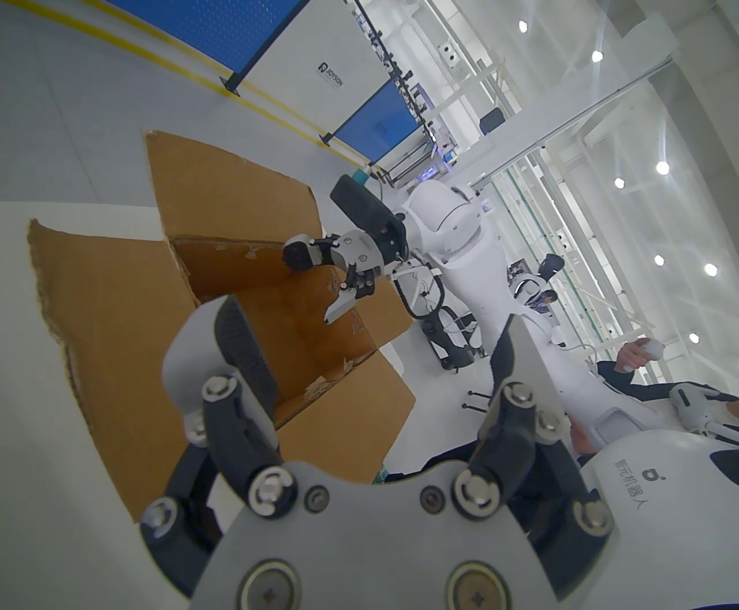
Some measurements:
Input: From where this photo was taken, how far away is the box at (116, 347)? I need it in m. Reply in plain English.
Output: The camera is separated from the box at (116, 347) by 0.2m.
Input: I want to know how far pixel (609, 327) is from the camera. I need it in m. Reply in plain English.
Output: The camera sees pixel (609, 327) at a depth of 5.7m.
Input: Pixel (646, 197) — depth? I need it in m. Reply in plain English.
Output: From where the picture was taken, pixel (646, 197) is about 4.7m away.
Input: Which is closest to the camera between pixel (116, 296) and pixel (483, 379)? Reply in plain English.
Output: Between pixel (116, 296) and pixel (483, 379), the one that comes first in depth is pixel (116, 296).
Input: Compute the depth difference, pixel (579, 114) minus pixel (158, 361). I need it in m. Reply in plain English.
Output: From the camera, pixel (579, 114) is more distant than pixel (158, 361) by 3.9m.
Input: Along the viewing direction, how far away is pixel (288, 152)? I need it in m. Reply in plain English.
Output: Looking through the camera, pixel (288, 152) is about 2.6m away.
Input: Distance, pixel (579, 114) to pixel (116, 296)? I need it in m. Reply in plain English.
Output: A straight line from pixel (579, 114) to pixel (116, 296) would be 6.3m long.
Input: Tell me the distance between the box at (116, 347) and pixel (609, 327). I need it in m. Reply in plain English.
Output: The box at (116, 347) and pixel (609, 327) are 7.7m apart.
